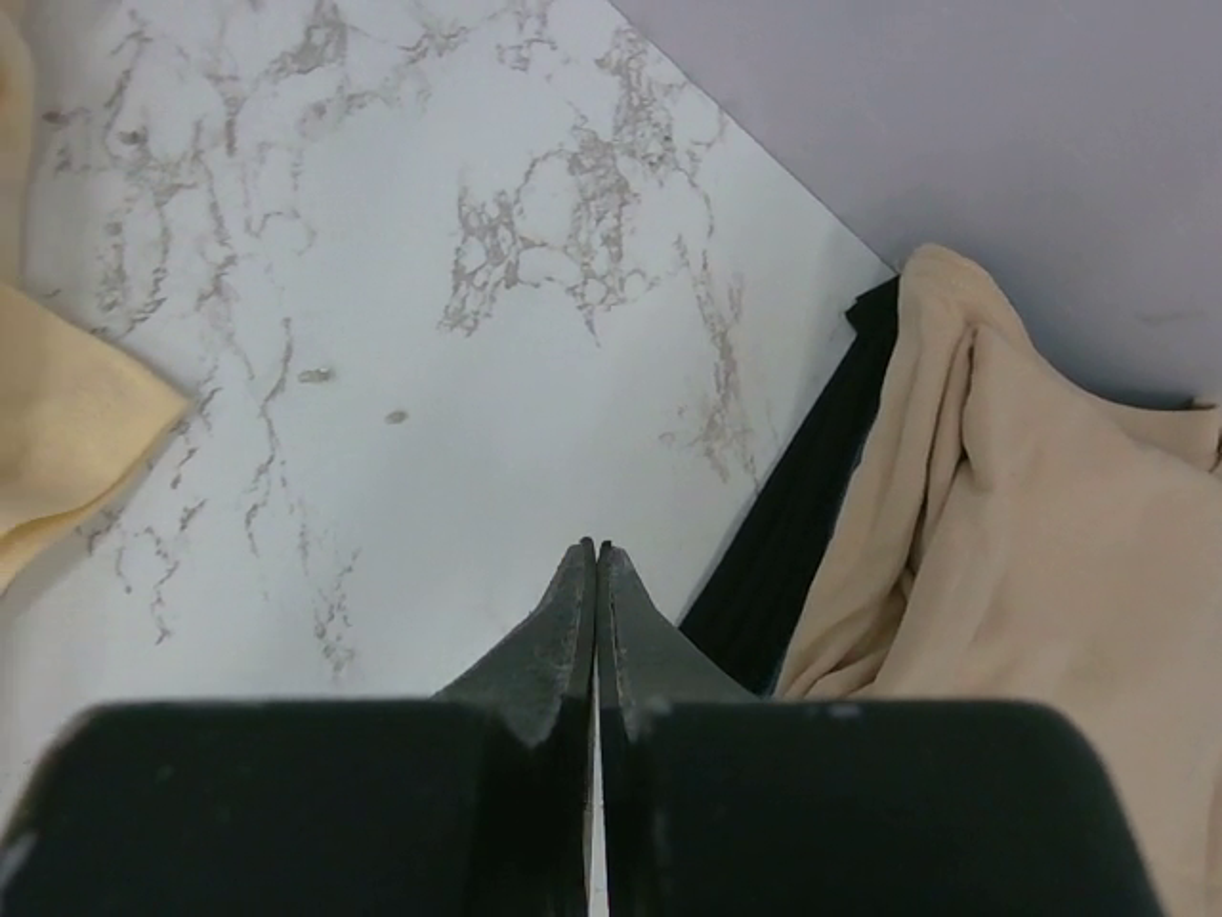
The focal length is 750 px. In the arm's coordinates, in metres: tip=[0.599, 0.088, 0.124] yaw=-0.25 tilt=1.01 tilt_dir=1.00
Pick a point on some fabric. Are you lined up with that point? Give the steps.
Fabric: at (1024, 549)
Where the gripper would land if it went straight down: (456, 545)
Gap right in the picture ≈ 0.161 m
Gap up in the picture ≈ -0.002 m
Picture right, in the arm's axes = (cos(yaw), sin(yaw)) = (cos(-0.25), sin(-0.25)) = (0.969, -0.247)
Picture up, in the arm's axes = (-sin(yaw), cos(yaw)) = (0.247, 0.969)
Move = gap right * picture right + gap up * picture up = 0.161 * (0.969, -0.247) + (-0.002) * (0.247, 0.969) = (0.156, -0.042) m
Target = tip + move = (0.599, 0.088) + (0.156, -0.042) = (0.755, 0.046) m
Distance to move = sqrt(0.156^2 + (-0.042)^2) = 0.162 m
Lined up (within 0.02 m)? 0.162 >= 0.02, so no
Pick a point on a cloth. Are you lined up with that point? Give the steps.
Cloth: at (86, 411)
Where the gripper would land if it went straight down: (456, 545)
Gap right in the picture ≈ -0.103 m
Gap up in the picture ≈ 0.038 m
Picture right, in the arm's axes = (cos(yaw), sin(yaw)) = (cos(-0.25), sin(-0.25)) = (0.969, -0.247)
Picture up, in the arm's axes = (-sin(yaw), cos(yaw)) = (0.247, 0.969)
Move = gap right * picture right + gap up * picture up = -0.103 * (0.969, -0.247) + 0.038 * (0.247, 0.969) = (-0.090, 0.062) m
Target = tip + move = (0.599, 0.088) + (-0.090, 0.062) = (0.509, 0.150) m
Distance to move = sqrt((-0.090)^2 + 0.062^2) = 0.109 m
Lined up (within 0.02 m)? 0.109 >= 0.02, so no
